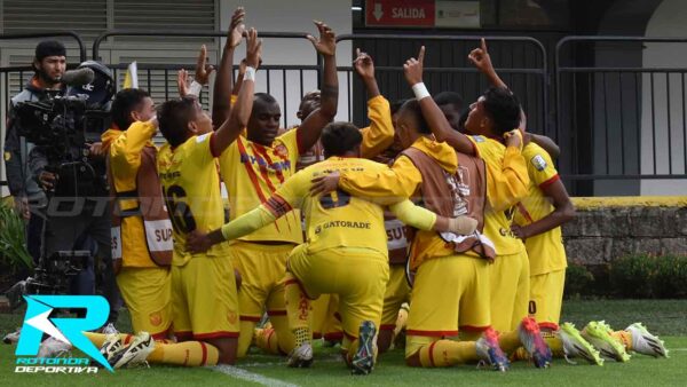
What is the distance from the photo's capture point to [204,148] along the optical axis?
9.01 meters

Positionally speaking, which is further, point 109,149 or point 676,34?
point 676,34

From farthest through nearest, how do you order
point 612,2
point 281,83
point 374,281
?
point 612,2 > point 281,83 > point 374,281

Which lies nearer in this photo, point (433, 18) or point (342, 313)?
point (342, 313)

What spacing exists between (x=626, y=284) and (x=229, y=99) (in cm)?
635

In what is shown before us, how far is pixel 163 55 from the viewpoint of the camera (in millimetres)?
15898

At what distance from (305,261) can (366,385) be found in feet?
3.28

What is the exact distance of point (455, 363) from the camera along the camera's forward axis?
29.1 ft

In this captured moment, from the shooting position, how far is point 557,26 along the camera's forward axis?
1816 cm

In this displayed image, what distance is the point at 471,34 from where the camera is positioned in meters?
17.8

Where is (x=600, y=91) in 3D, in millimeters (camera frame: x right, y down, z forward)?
(2644, -1054, 16031)

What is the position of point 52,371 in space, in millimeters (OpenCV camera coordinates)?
(-1655, 1011, 8852)

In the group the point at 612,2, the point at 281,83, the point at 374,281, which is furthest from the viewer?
the point at 612,2

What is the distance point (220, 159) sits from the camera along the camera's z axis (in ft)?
31.3

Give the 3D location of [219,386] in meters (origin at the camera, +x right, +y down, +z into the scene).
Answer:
(-0.65, 1.01, 8.20)

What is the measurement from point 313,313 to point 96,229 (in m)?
2.11

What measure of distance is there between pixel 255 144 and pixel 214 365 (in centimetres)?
139

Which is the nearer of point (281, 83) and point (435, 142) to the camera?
point (435, 142)

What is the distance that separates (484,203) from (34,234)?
3748mm

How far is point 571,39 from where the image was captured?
1432cm

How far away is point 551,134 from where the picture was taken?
14.5 meters

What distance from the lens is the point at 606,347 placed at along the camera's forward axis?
30.3 ft

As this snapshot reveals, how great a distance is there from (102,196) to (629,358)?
3.73 meters
